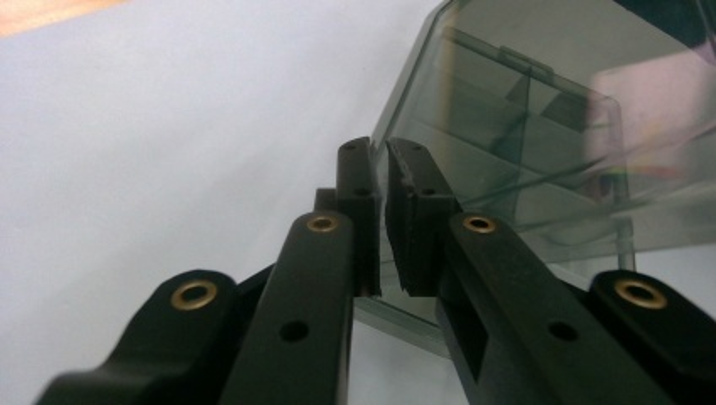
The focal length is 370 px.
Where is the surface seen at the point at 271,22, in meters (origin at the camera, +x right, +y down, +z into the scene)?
(-0.065, -0.134, 0.271)

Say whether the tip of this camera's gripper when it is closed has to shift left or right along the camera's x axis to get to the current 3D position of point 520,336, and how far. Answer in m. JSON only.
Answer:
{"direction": "right", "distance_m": 0.018}

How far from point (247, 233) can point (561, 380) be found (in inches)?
6.33

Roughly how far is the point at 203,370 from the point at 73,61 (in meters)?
0.24

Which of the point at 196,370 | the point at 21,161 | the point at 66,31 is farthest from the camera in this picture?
the point at 66,31

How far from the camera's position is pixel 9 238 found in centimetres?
15.9

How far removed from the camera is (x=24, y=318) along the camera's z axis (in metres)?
0.15

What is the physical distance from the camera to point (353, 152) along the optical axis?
109mm

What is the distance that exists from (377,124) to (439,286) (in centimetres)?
17.2

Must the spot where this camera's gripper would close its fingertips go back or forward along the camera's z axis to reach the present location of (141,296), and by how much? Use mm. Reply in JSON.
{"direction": "forward", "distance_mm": 52}

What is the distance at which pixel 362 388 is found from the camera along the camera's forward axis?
16.0 centimetres

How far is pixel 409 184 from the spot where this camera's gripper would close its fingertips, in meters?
0.02

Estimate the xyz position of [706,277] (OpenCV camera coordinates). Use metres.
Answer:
(0.228, 0.049, 0.239)

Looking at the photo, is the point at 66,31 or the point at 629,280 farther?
the point at 66,31

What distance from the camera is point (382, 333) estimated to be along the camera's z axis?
17.4 centimetres

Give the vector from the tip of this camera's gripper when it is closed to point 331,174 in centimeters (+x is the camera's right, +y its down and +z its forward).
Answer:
(-2.0, -1.2, 10.6)

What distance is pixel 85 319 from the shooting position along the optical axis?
0.492 ft

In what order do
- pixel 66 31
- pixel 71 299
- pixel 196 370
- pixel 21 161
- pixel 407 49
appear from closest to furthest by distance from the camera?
pixel 196 370 → pixel 71 299 → pixel 21 161 → pixel 66 31 → pixel 407 49

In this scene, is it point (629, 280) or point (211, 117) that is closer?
point (629, 280)

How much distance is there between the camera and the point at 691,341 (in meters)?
0.05

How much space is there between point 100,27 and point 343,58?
0.518ft

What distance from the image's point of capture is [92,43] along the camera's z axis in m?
0.22

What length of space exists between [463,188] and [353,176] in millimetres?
174

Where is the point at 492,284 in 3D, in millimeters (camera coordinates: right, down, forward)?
(23, 14, 62)

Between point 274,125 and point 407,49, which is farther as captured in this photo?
point 407,49

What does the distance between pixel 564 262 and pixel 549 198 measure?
0.05 metres

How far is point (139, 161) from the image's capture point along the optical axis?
7.53 inches
